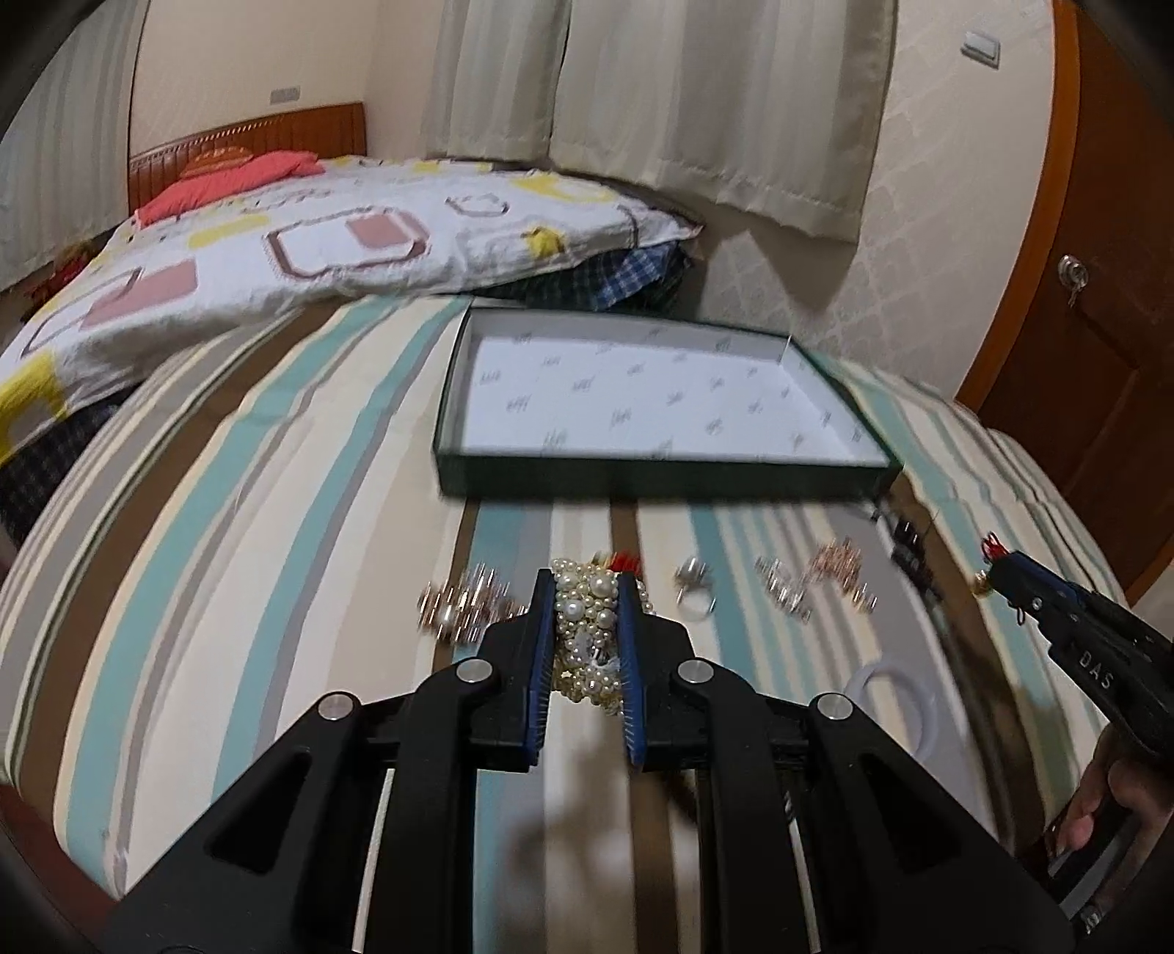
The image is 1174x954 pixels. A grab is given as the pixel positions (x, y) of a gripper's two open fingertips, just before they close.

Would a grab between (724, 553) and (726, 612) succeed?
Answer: No

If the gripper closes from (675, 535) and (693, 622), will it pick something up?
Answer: Yes

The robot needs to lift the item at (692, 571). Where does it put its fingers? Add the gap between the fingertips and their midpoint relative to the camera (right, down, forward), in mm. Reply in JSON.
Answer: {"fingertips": [[686, 554], [689, 599]], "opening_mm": 29, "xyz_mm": [53, 54, 229]}

